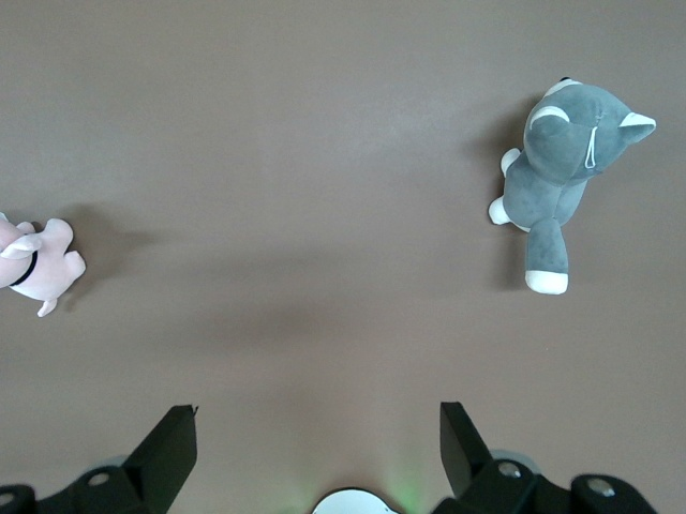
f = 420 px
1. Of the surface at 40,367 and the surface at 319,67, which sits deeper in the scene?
the surface at 40,367
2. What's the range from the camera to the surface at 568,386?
~68.1 centimeters
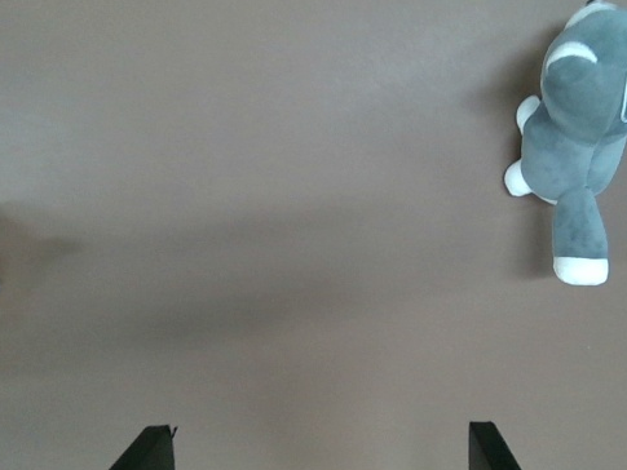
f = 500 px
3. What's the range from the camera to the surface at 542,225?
~58.0 centimeters
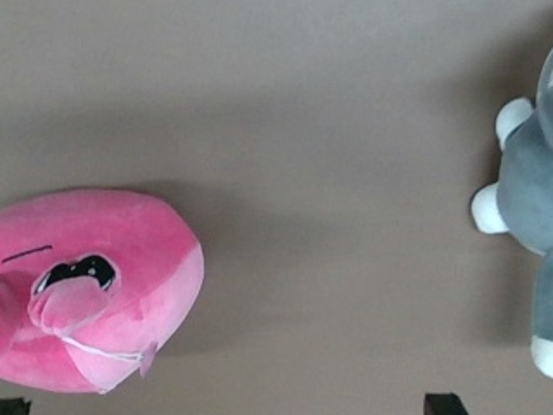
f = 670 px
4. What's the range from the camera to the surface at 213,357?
~59.3 centimeters
